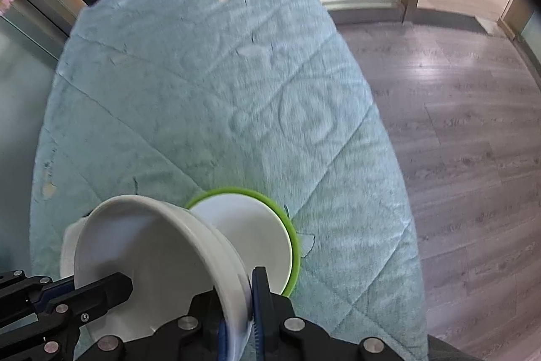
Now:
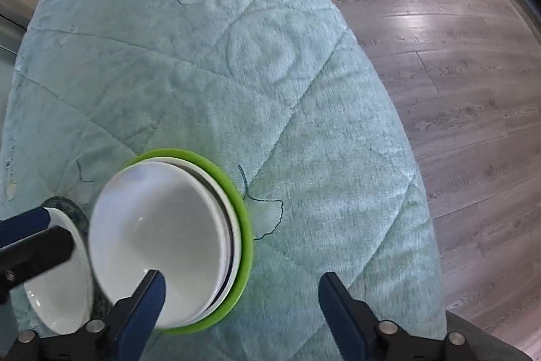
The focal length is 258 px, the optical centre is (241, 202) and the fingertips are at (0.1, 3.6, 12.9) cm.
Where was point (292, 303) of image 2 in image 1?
[314, 311]
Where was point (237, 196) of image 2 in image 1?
[291, 227]
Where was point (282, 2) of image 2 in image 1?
[325, 72]
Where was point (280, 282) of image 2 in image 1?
[307, 294]
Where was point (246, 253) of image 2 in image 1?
[294, 269]
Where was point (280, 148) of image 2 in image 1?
[316, 196]
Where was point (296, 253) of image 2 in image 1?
[321, 273]
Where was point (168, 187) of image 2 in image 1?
[251, 215]
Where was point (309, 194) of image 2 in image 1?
[334, 231]
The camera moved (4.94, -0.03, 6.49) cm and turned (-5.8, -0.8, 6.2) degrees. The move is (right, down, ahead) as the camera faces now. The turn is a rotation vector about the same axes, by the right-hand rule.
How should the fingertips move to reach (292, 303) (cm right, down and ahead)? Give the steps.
Same point in image 1: (314, 311)
Lens distortion: too large to triangulate
Estimated depth ≈ 18.3 cm
Right of the camera ≈ 3.9 cm
Down from the camera ≈ 7.7 cm
From the fingertips = (right, down, depth) − fingertips = (3.9, 7.7, 18.3) − (0.1, 3.6, 12.9) = (3.8, 4.1, 5.4) cm
Is that point where the fingertips would close? no
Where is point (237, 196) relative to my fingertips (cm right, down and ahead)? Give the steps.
Same point in image 1: (291, 227)
Lens distortion: small
Corrected for the turn = (291, 227) rotated by (5.8, 0.8, -6.2) degrees = (296, 195)
Shift in x = 296 − 237 = 59 px
Pixels from centre = 296 − 241 = 55 px
Depth = (focal length × move right − pixels from centre × move ahead) / shift = (258 × 4.94 − 55 × 6.49) / 59 = (1274.52 − 356.95) / 59 = 917.57 / 59 = 15.6 cm
Right of the camera = (x − centre x) × depth / focal length = (237 − 241) × 15.6 / 258 = -0.2 cm
Down from the camera = (y − centre y) × depth / focal length = (196 − 202) × 15.6 / 258 = -0.4 cm
From the fingertips = (right, down, depth) − fingertips = (-0.2, -0.4, 15.6) − (0.1, 3.6, 12.9) = (-0.3, -4.0, 2.7) cm
Is that point where the fingertips would close? no
